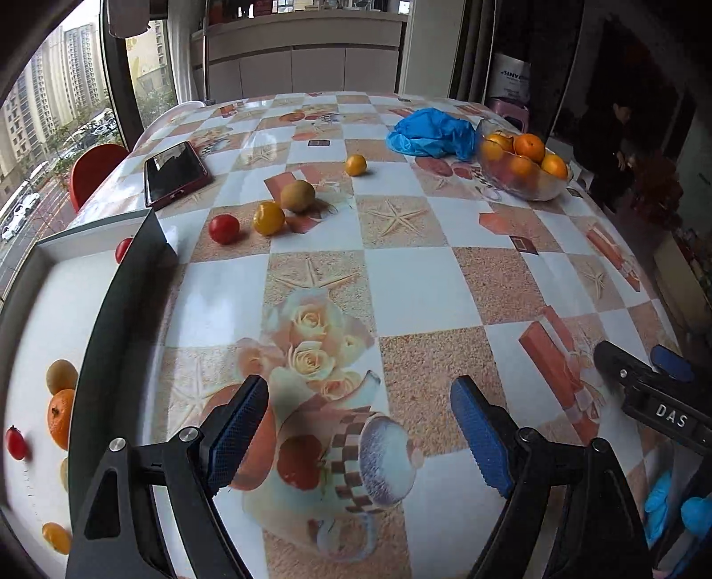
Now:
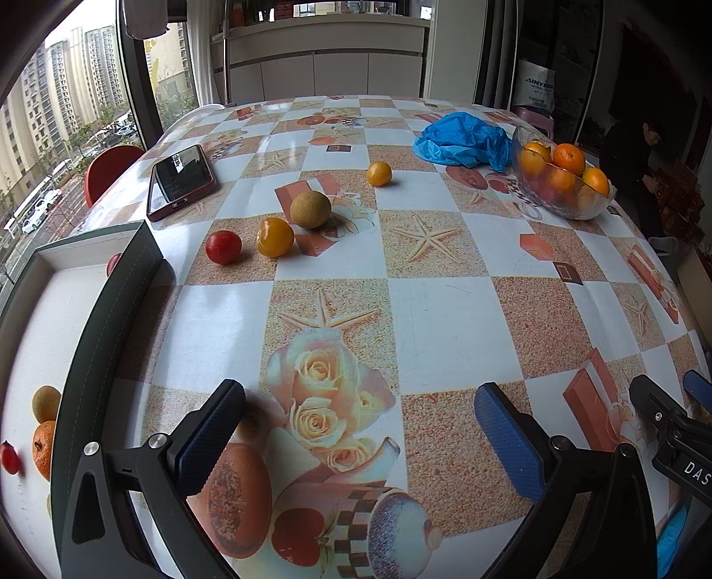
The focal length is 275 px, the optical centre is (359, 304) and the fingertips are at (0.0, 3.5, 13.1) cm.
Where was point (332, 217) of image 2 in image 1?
[316, 202]
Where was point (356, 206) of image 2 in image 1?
[336, 193]
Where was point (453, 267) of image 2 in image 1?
[419, 240]
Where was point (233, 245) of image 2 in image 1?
[232, 226]
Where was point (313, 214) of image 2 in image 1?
[300, 200]
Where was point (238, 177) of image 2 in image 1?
[229, 170]
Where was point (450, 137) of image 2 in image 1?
[419, 131]
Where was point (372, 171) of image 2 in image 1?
[349, 163]
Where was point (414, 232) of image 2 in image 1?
[385, 213]
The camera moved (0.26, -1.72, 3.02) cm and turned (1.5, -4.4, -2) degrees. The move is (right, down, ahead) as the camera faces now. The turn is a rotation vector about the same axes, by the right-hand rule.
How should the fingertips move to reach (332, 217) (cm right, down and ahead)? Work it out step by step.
Match in image 1: (316, 202)
Lens distortion: small
With the camera's turn undone = (316, 202) rotated by (-1.5, 4.4, 2) degrees = (341, 210)
Disparity in x = 341 - 332 = 9 px, too small to triangulate
Depth by eye ≈ 18.2 cm
Right of the camera ≈ -1.8 cm
Down from the camera ≈ -6.0 cm
From the fingertips = (right, down, depth) - fingertips = (-1.8, -6.0, 18.2) - (0.0, 3.5, 13.1) = (-1.8, -9.5, 5.1) cm
Is that point where the fingertips would close? no
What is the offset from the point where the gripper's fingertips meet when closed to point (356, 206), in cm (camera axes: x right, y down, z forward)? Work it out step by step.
Match in image 1: (336, 193)
Lens distortion: small
With the camera's turn undone = (336, 193) rotated by (-1.5, 4.4, 2) degrees = (361, 201)
Disparity in x = 361 - 356 = 5 px, too small to triangulate
Depth by eye ≈ 19.0 cm
Right of the camera ≈ -0.2 cm
Down from the camera ≈ -7.1 cm
From the fingertips = (right, down, depth) - fingertips = (-0.2, -7.1, 19.0) - (0.0, 3.5, 13.1) = (-0.2, -10.6, 5.9) cm
Is that point where the fingertips would close? no
